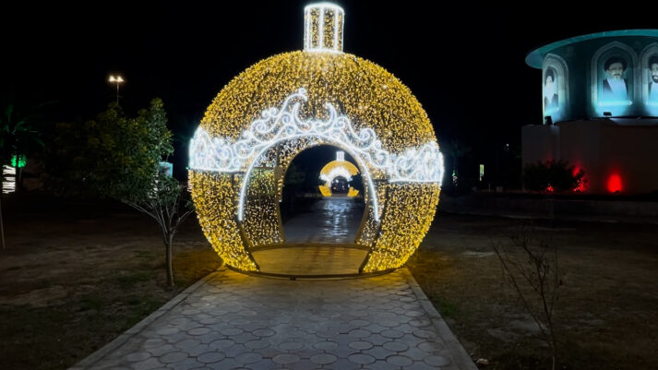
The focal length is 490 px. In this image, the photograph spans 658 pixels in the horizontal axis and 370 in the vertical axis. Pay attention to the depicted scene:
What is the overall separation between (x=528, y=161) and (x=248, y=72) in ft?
100

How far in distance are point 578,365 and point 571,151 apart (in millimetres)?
31182

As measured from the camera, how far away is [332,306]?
22.0 feet

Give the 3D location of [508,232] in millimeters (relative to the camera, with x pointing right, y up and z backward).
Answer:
(5858, -1553, -15970)

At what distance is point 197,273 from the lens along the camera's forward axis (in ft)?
30.3

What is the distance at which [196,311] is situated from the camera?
6.60 meters

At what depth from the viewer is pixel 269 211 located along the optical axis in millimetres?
12835

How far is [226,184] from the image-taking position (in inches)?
340

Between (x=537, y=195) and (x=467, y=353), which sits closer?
(x=467, y=353)

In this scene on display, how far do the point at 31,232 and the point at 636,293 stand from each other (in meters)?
16.8

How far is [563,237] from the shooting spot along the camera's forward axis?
14.7m

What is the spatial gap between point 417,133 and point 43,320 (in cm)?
628

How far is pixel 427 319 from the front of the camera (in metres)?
6.13

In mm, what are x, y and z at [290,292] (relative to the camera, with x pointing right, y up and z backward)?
(-577, -1597, -7515)

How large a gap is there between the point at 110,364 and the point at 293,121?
4.88 meters

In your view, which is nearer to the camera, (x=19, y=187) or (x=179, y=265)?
(x=179, y=265)

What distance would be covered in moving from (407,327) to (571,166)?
99.2 ft

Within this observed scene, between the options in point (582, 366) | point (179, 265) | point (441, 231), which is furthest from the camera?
point (441, 231)

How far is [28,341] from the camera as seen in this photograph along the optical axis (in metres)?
5.58

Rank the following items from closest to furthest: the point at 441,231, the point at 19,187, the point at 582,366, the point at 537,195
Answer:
the point at 582,366 → the point at 441,231 → the point at 537,195 → the point at 19,187

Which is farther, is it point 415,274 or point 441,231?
point 441,231

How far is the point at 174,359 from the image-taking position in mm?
4955

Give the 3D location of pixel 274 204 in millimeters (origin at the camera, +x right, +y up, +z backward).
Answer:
(-1357, -469, -12425)
